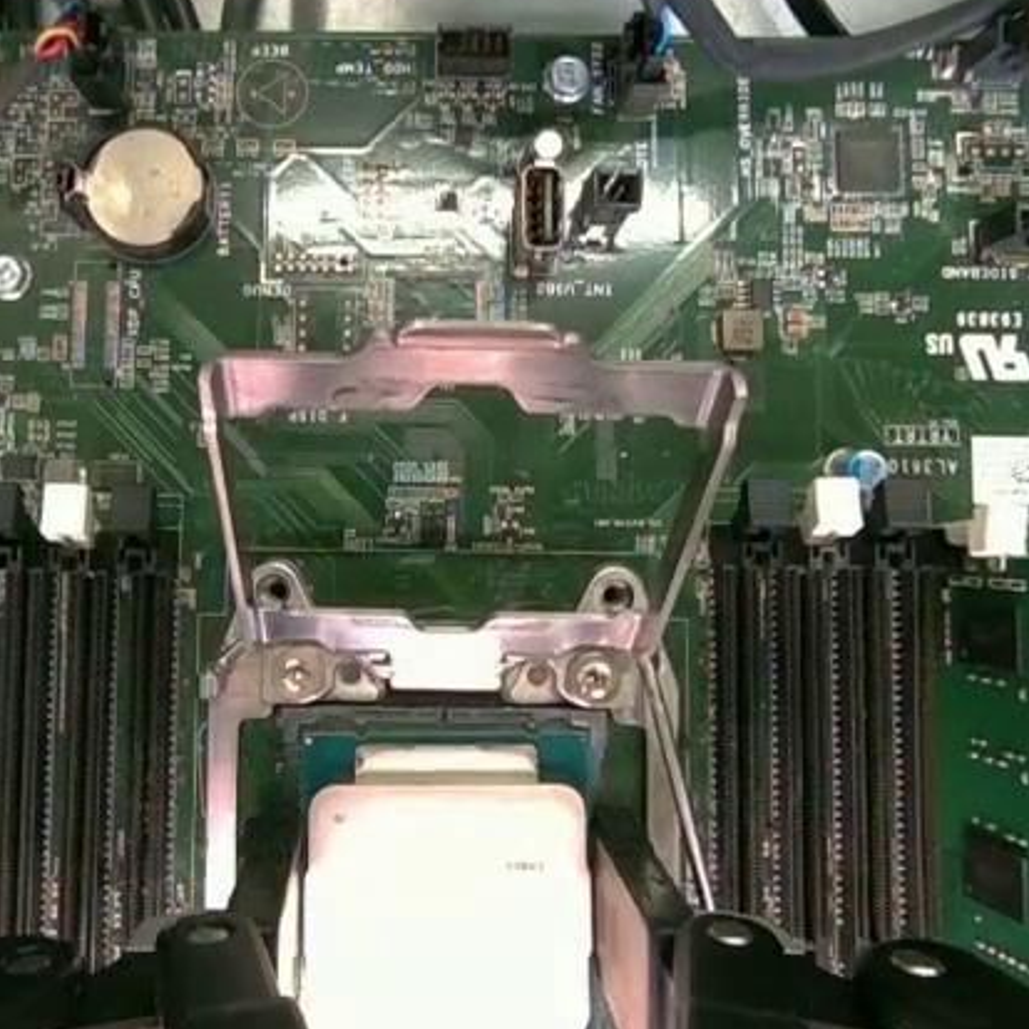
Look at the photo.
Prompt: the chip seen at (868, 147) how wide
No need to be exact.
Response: roughly 1 centimeter

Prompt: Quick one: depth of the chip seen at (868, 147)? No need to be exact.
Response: roughly 17 centimeters

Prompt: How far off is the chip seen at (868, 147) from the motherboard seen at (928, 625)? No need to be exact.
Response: roughly 8 centimeters

